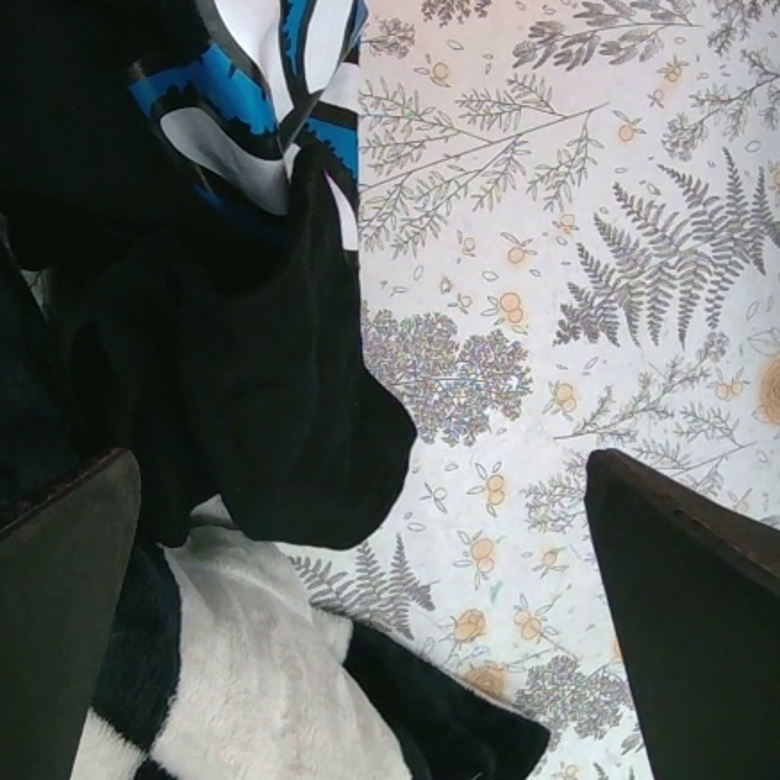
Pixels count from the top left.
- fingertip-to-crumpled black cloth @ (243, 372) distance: 10 cm.
